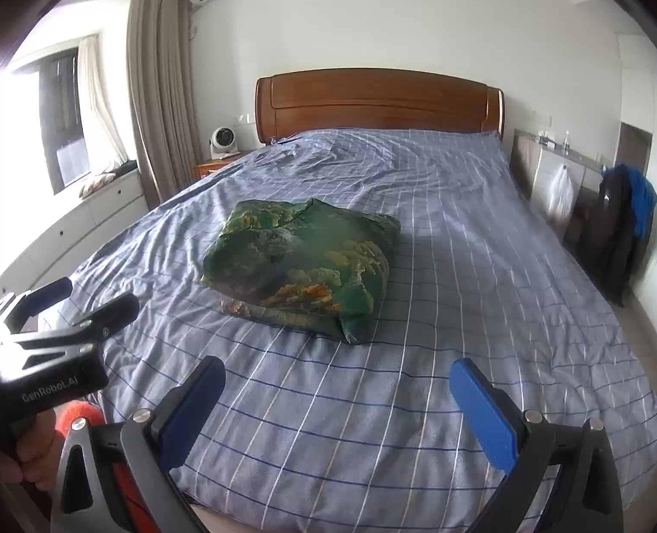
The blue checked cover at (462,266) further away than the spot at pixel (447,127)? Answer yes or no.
No
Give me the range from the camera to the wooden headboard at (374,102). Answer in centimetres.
Around 157.0 cm
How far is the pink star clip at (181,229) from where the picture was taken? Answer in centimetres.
Not found
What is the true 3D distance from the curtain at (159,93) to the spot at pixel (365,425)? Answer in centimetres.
Around 244.5 cm
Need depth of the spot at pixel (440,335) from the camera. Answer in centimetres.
Around 36.7 cm
